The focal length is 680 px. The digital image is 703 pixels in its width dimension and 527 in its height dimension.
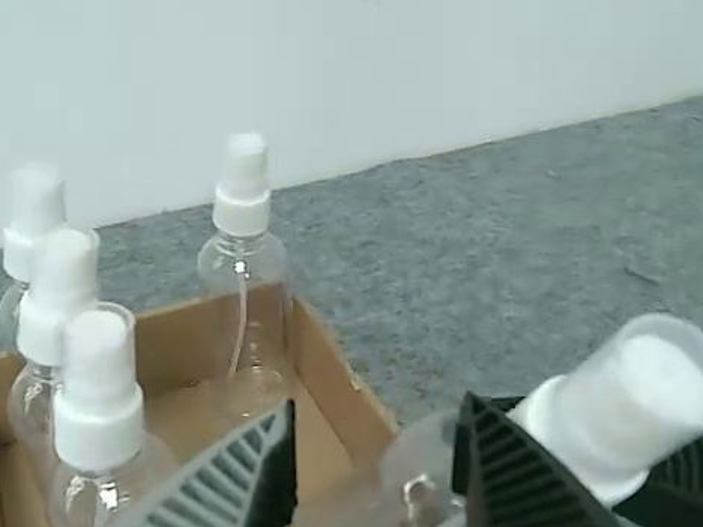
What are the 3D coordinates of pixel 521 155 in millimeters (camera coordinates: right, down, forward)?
(157, -99, 626)

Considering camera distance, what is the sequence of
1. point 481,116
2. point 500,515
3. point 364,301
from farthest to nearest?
point 481,116 → point 364,301 → point 500,515

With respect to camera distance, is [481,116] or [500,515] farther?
[481,116]

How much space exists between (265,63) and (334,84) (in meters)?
0.065

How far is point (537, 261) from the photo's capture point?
1.677 ft

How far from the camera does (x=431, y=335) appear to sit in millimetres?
453

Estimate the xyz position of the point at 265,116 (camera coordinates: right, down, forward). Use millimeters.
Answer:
(-71, -121, 570)

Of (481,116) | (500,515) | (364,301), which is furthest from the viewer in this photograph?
(481,116)

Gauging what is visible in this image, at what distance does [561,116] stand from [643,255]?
23.5 cm

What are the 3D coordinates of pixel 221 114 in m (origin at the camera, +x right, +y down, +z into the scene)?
(-0.103, -0.118, 0.552)

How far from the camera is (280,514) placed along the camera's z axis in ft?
0.373

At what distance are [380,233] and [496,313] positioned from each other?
11.7 cm

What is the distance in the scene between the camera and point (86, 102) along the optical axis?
0.505 m

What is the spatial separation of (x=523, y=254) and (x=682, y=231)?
13.9cm

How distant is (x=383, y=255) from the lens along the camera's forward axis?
515 mm

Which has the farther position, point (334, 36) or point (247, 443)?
point (334, 36)

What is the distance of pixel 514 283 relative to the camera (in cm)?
49.4

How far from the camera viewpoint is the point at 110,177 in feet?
1.777

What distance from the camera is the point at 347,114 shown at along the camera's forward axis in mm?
604

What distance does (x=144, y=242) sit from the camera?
1.754 feet

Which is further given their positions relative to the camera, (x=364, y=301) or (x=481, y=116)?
(x=481, y=116)

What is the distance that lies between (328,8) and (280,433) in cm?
47.7

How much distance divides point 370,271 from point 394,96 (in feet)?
0.629
